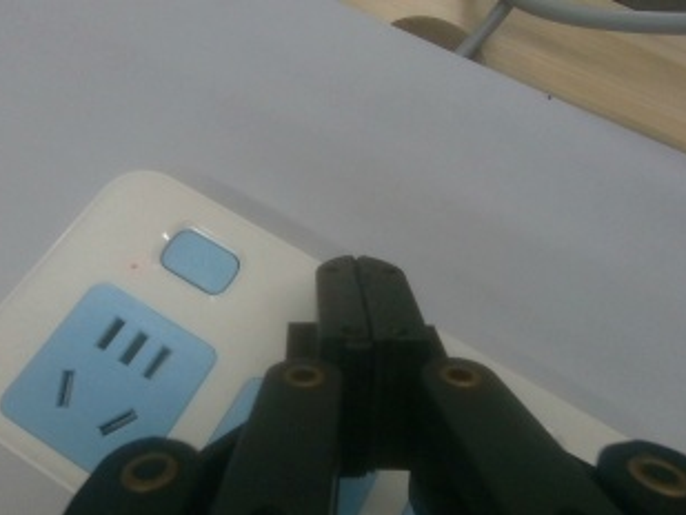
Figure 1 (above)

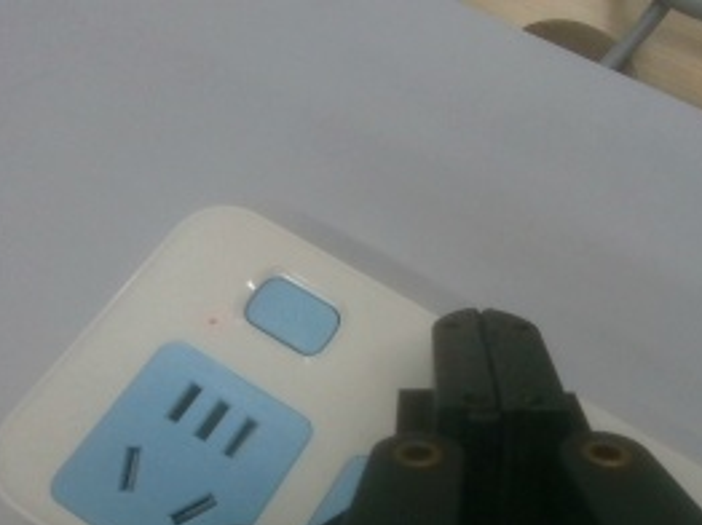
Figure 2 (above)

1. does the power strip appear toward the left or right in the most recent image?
left
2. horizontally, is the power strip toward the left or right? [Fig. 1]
left
